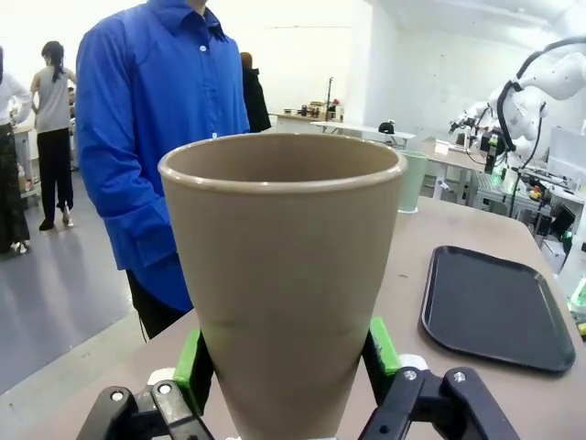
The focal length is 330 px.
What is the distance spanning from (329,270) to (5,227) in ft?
9.901

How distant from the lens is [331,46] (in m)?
3.644

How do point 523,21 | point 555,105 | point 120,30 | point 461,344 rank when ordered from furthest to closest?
point 555,105 > point 523,21 > point 120,30 > point 461,344

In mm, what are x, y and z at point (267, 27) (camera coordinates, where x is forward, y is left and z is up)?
(3930, 334, 2653)

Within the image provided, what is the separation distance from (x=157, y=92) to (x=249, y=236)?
1.794ft

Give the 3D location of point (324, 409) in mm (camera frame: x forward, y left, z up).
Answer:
(113, -12, -70)

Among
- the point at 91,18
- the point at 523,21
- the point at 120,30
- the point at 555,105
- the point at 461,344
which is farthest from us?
the point at 91,18

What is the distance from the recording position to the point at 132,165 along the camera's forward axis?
0.514 m

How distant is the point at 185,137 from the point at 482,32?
421.5 cm

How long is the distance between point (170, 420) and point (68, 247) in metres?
2.816

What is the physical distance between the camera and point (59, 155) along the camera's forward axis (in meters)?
2.388

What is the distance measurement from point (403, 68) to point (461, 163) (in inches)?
105.66

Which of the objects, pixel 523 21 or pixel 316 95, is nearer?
pixel 523 21

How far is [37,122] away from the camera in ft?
7.081

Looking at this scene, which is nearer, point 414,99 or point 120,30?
point 120,30

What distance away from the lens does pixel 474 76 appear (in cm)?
354.7

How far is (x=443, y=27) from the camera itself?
3.355 m

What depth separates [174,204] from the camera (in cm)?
7.8

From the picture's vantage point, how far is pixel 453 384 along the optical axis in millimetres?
84

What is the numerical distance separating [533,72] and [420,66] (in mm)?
3632

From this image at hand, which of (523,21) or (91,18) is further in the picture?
(91,18)

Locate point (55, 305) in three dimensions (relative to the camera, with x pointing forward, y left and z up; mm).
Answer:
(1595, 1427, -485)

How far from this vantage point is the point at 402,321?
17.27 inches
